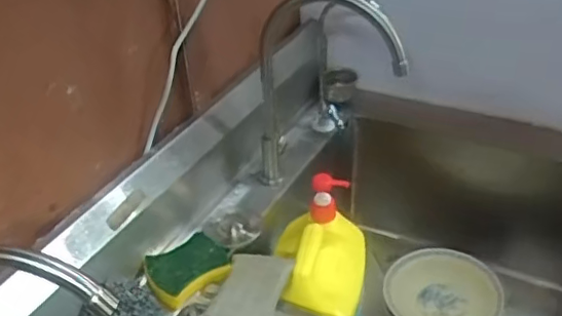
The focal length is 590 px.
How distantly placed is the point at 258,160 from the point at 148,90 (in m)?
0.258

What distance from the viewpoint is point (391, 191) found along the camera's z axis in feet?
3.823

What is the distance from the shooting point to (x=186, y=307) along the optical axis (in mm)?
761

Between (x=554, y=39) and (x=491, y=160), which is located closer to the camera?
(x=491, y=160)

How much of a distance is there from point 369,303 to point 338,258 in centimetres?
25.3

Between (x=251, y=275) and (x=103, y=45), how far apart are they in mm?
344

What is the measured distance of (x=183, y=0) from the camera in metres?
0.824

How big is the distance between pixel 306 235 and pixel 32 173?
364 mm

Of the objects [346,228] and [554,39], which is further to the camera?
[554,39]

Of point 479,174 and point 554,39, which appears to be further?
point 554,39

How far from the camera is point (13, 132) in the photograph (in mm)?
667

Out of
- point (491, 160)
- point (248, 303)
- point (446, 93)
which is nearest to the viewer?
point (248, 303)

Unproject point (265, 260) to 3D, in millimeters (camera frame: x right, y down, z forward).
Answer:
(-20, 133, 770)

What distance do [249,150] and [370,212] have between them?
345mm

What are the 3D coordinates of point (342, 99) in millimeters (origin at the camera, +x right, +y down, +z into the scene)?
(117, -112, 1130)

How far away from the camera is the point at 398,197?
1.166 metres

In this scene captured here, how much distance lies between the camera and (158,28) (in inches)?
31.79

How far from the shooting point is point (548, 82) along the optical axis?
139.6 centimetres

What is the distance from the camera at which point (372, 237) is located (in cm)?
118.9

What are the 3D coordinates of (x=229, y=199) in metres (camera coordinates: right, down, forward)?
(-0.080, 0.064, 0.919)

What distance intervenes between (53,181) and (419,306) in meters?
0.616

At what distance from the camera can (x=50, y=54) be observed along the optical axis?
679mm

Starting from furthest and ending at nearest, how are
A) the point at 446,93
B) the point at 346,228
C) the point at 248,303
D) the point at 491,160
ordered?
the point at 446,93 > the point at 491,160 > the point at 346,228 > the point at 248,303
